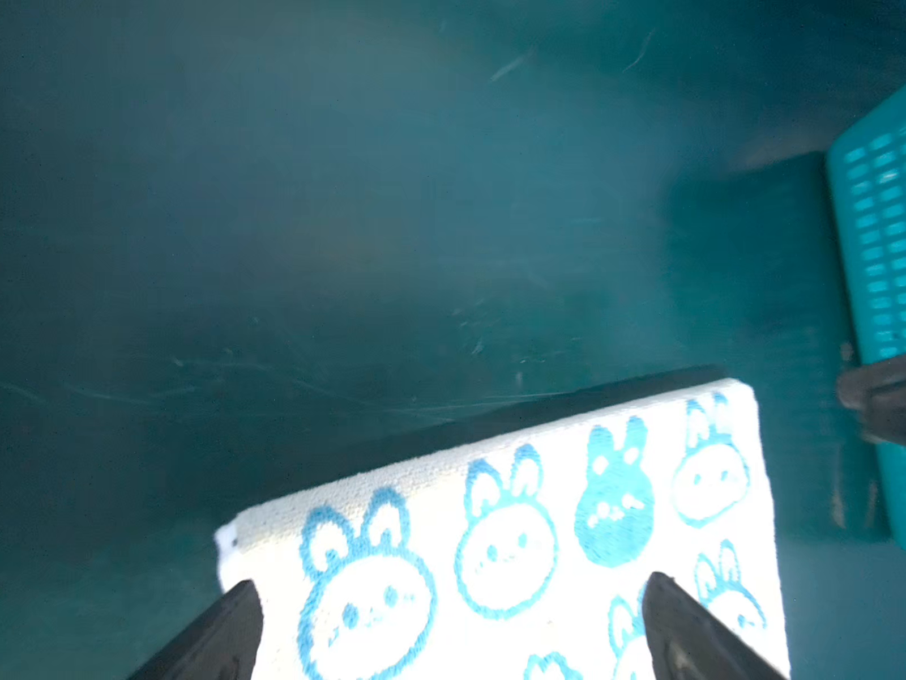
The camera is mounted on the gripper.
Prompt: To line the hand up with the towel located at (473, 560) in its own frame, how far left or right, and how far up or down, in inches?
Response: Move the gripper 0.4 in to the right and 2.0 in down.

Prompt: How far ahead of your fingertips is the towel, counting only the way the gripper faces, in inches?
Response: The towel is 1.6 in ahead.

